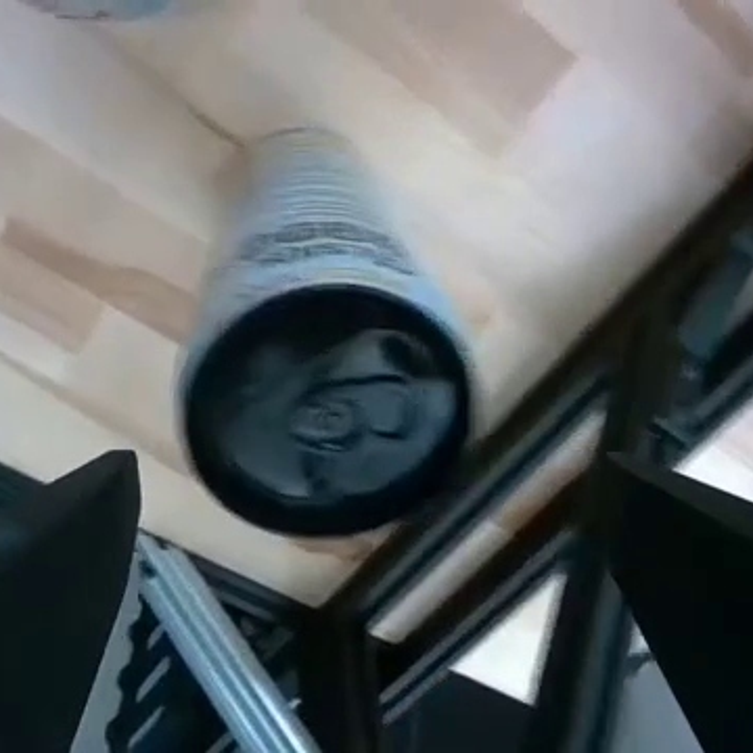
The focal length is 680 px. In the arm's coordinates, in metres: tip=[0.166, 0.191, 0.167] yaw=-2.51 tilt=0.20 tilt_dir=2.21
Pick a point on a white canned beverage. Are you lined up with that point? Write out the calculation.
White canned beverage: at (325, 383)
Going straight down, the gripper lands at: (372, 387)
Error right in the image ≈ -0.009 m
Error up in the image ≈ 0.001 m
Image right, in the arm's axes = (cos(yaw), sin(yaw)) = (cos(-2.51), sin(-2.51)) = (-0.807, -0.590)
Image up, in the arm's axes = (-sin(yaw), cos(yaw)) = (0.590, -0.807)
Move = error right × image right + error up × image up = -0.009 × (-0.807, -0.590) + 0.001 × (0.590, -0.807) = (0.008, 0.005) m
Target = tip + move = (0.166, 0.191) + (0.008, 0.005) = (0.174, 0.196) m
Distance to move = √(0.008² + 0.005²) = 0.009 m
Lined up (within 0.02 m)? 0.009 < 0.02, so yes
